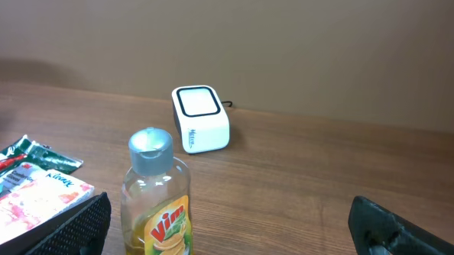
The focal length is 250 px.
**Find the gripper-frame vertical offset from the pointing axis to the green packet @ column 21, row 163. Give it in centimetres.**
Down 15.1 centimetres.

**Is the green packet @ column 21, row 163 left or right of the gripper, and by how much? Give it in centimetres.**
Left 32.6 centimetres.

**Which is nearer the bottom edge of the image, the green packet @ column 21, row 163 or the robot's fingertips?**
The robot's fingertips.

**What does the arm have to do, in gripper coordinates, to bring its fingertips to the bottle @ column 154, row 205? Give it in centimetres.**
Left 5.7 centimetres, down 6.8 centimetres, forward 7.1 centimetres.

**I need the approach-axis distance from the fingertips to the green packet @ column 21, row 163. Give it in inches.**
9.5 inches.

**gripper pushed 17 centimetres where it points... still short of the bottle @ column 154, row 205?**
No.

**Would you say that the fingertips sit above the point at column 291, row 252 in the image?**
Yes.

